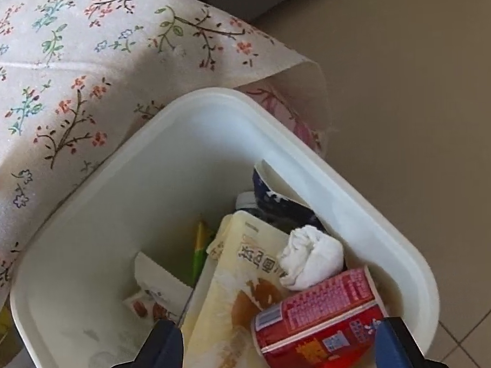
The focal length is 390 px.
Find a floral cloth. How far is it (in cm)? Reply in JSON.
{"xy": [67, 47], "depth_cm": 22.4}
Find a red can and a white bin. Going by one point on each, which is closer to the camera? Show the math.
Red can: pixel (329, 320), depth ≈ 23.2 cm
White bin: pixel (185, 169), depth ≈ 29.1 cm
Depths: 23.2 < 29.1
Answer: red can
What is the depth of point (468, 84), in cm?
50.4
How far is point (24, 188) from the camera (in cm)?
19.6
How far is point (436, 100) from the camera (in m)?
0.500
